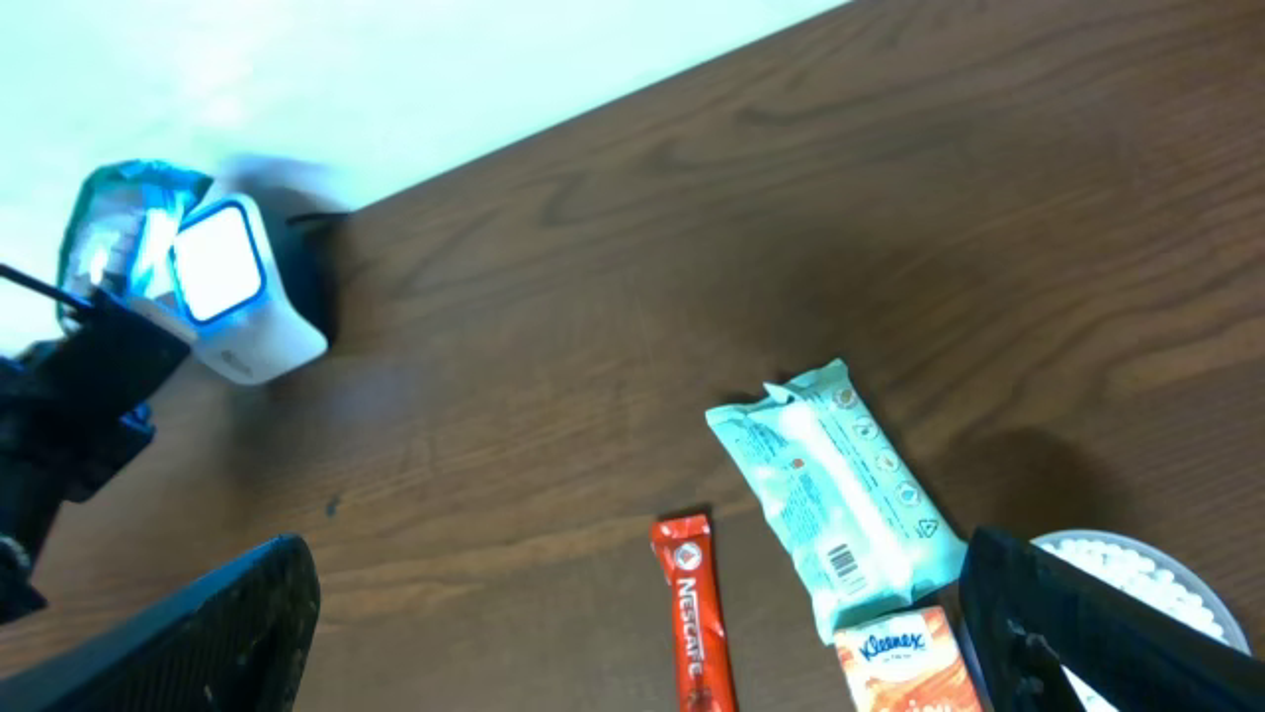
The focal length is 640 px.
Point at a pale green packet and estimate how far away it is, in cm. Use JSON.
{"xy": [872, 542], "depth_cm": 32.0}
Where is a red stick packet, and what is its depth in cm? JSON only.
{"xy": [678, 534], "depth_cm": 36.6}
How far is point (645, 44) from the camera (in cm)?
50.1
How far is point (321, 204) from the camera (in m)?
0.567
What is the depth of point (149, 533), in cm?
49.6
